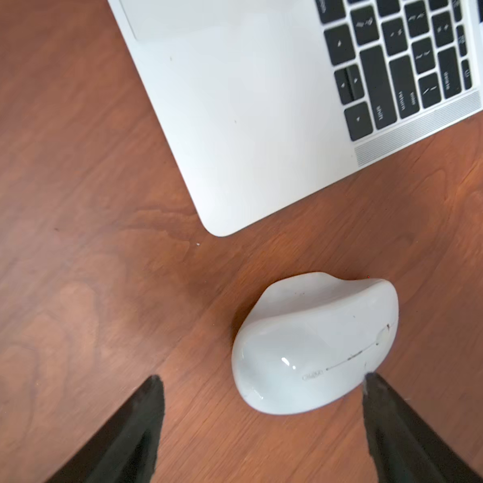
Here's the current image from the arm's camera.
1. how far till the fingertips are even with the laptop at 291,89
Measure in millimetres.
Around 97 mm forward.
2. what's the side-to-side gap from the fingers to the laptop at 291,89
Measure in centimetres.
1.2 cm to the right, more or less.
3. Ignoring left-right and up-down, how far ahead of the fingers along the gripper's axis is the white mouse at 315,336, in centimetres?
That'd be 4.2 cm.
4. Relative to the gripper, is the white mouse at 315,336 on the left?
no
